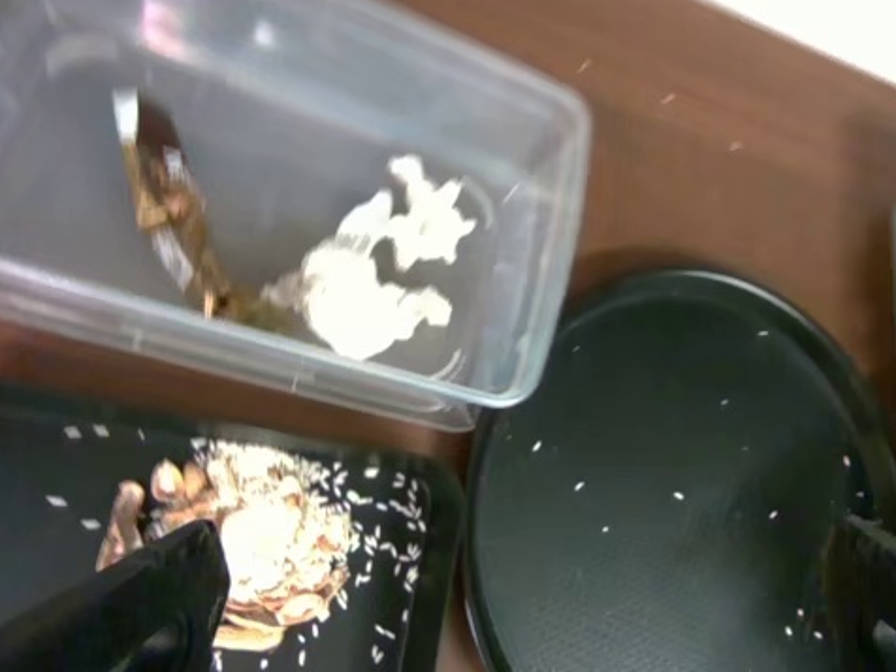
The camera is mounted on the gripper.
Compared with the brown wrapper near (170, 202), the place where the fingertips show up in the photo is lower.
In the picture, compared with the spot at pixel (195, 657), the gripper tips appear higher.
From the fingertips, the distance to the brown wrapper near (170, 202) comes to 0.314m.
